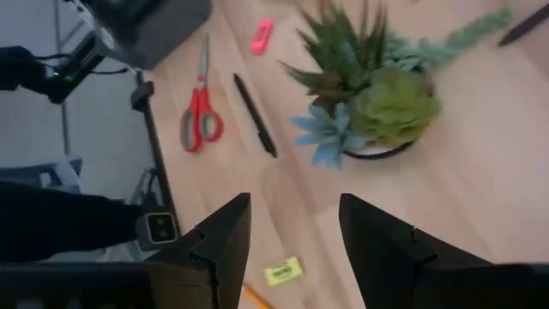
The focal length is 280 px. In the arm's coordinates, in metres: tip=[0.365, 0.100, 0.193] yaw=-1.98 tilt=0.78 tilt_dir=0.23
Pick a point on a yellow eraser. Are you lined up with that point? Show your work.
Yellow eraser: at (282, 271)
Going straight down, the gripper lands at: (385, 215)
Error right in the image ~ -0.115 m
Error up in the image ~ -0.062 m
Image right, in the arm's axes = (cos(yaw), sin(yaw)) = (cos(-1.98), sin(-1.98)) = (-0.398, -0.917)
Image up, in the arm's axes = (-sin(yaw), cos(yaw)) = (0.917, -0.398)
Move = error right * image right + error up * image up = -0.115 * (-0.398, -0.917) + (-0.062) * (0.917, -0.398) = (-0.011, 0.130) m
New position = tip + move = (0.365, 0.100) + (-0.011, 0.130) = (0.354, 0.230) m
Distance to move = sqrt((-0.011)**2 + 0.130**2) = 0.130 m
Lined up (within 0.02 m)? 0.130 >= 0.02, so no
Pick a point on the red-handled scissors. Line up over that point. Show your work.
Red-handled scissors: at (202, 120)
Going straight down, the gripper lands at: (385, 215)
Error right in the image ~ -0.245 m
Error up in the image ~ 0.142 m
Image right, in the arm's axes = (cos(yaw), sin(yaw)) = (cos(-1.98), sin(-1.98)) = (-0.398, -0.917)
Image up, in the arm's axes = (-sin(yaw), cos(yaw)) = (0.917, -0.398)
Move = error right * image right + error up * image up = -0.245 * (-0.398, -0.917) + 0.142 * (0.917, -0.398) = (0.228, 0.168) m
New position = tip + move = (0.365, 0.100) + (0.228, 0.168) = (0.593, 0.268) m
Distance to move = sqrt(0.228**2 + 0.168**2) = 0.283 m
Lined up before moving (within 0.02 m)? 0.283 >= 0.02, so no
